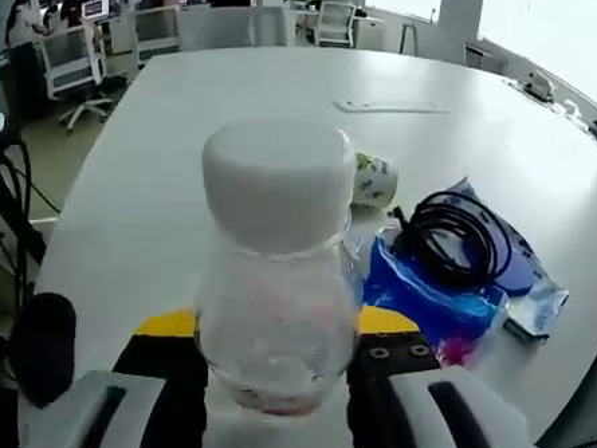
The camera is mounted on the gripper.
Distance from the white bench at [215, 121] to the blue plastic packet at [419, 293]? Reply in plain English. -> Around 393 millimetres, point to point.
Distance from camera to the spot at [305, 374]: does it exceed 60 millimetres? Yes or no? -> Yes.
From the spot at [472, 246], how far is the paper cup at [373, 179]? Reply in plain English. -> The distance is about 134 millimetres.
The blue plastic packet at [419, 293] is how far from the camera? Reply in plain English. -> Roughly 205 millimetres.
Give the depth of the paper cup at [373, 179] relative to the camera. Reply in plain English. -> Somewhere near 275 millimetres.
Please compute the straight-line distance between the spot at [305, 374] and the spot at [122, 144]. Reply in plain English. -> approx 429 millimetres
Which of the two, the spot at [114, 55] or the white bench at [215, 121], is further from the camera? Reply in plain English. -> The spot at [114, 55], I'd say.
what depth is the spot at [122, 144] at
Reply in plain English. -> Close to 364 millimetres.
